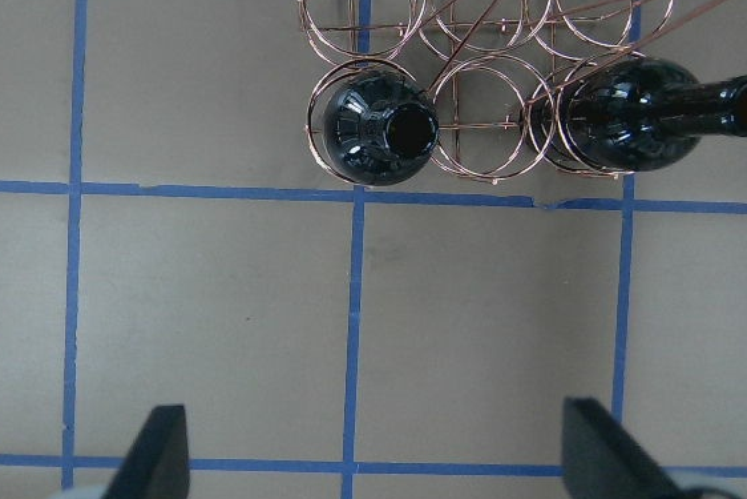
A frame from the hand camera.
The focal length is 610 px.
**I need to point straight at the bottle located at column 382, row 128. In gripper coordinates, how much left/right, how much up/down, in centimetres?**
1.4 cm right, 7.4 cm up.

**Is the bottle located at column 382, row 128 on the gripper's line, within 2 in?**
No.

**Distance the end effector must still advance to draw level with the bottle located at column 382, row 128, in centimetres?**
13.2 cm.

